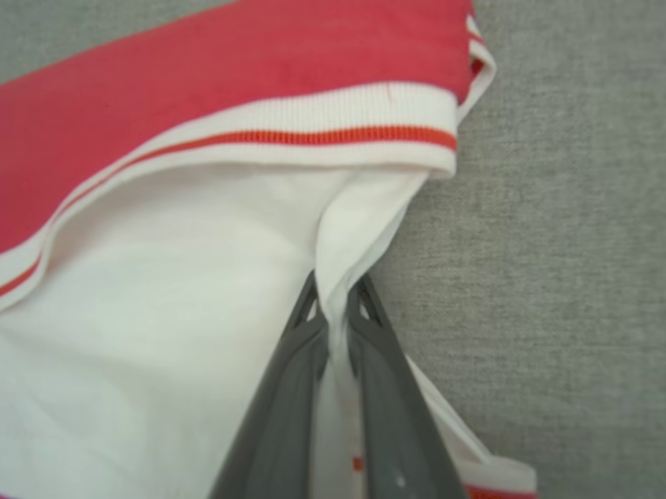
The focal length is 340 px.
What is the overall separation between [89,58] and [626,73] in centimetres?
16.7

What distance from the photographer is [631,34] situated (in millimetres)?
90

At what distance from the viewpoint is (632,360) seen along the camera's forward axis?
8.5 centimetres

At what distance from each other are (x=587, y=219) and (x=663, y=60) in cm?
4.8

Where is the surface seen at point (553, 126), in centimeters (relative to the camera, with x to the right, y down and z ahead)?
(5.8, -3.3, 9.1)

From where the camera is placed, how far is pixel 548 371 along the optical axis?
88 millimetres

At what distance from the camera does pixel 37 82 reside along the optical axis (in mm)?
117

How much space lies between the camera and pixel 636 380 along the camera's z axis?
0.085 metres

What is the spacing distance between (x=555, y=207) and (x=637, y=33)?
5.3 cm

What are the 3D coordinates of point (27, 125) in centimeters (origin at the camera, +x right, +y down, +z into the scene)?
(-11.0, -4.5, 11.6)

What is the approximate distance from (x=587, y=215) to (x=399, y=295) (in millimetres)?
52

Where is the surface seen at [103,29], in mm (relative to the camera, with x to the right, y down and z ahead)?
(-82, -79, 117)

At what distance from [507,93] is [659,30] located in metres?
0.044

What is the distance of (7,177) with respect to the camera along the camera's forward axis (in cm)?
11.6

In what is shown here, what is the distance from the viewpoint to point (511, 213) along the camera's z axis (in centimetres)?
9.1

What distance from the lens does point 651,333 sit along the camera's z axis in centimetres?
8.5

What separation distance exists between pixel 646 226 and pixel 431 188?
0.177 ft

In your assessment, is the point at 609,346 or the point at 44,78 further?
the point at 44,78

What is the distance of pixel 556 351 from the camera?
8.8 cm

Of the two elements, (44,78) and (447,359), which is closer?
(447,359)

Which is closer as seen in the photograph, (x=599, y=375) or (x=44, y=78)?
(x=599, y=375)
